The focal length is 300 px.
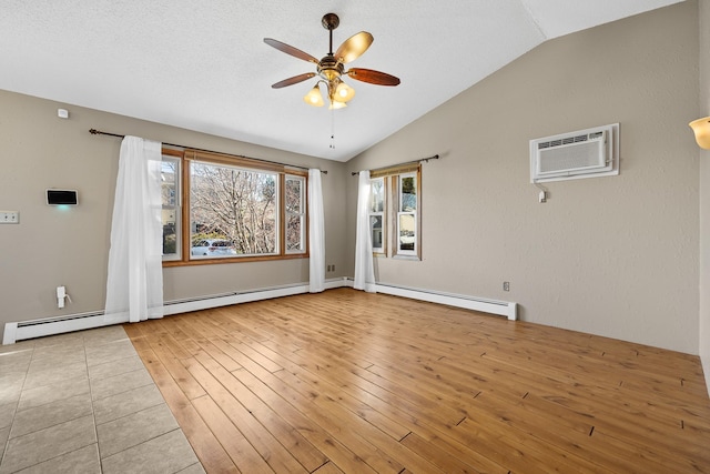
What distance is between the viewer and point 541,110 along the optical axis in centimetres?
363

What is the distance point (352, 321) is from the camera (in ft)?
12.6

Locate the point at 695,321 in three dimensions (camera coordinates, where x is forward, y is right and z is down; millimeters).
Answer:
(2766, 3102, 769)

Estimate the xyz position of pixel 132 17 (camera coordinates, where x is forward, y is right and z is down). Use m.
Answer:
(2.55, -1.87, -1.85)

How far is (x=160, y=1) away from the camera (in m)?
2.45

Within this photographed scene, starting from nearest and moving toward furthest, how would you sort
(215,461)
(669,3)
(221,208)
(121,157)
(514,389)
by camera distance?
(215,461)
(514,389)
(669,3)
(121,157)
(221,208)

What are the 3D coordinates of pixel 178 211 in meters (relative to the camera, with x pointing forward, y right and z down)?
(4.30, -2.51, -0.36)

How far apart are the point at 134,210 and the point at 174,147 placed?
1.05 m

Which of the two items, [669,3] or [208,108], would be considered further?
[208,108]

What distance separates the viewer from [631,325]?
3066 millimetres

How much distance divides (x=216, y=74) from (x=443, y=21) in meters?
2.47

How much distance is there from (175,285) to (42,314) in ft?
4.29

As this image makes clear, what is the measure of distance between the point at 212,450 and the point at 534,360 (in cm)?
255

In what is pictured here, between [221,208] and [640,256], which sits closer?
[640,256]

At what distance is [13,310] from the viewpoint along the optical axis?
317 cm

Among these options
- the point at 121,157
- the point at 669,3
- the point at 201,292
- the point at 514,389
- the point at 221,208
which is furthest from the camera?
the point at 221,208

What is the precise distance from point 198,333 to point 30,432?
5.59 feet

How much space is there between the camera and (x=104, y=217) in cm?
367

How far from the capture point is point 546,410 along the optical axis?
1896mm

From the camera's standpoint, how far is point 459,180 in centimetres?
442

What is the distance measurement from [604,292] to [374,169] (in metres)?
3.82

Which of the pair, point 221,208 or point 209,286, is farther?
point 221,208

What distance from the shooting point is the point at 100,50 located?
282 centimetres
